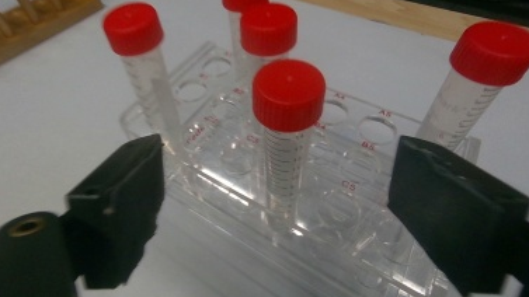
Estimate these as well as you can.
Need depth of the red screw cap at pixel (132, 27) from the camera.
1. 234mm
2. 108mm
2
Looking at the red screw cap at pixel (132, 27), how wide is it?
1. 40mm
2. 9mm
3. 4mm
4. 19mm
4
